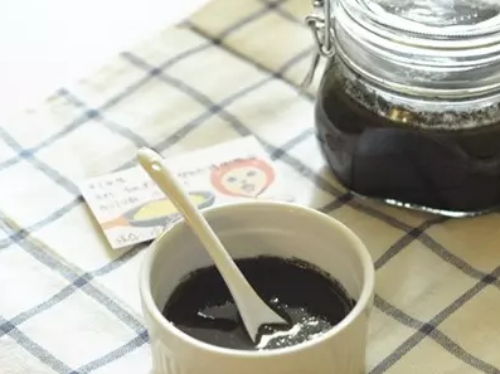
The overall length of the black sesame paste in bowl at (276,289) works out to 73 mm.
Straight-line distance, the long handled spoon at (213,246) to the small paper card at (199,174): 127 mm.
Seen from the camera, the wire bail closure lies at a depth of 826 mm.
Between the white ceramic ramekin at (266,370) and the wire bail closure at (324,22), the distance is 193 mm.
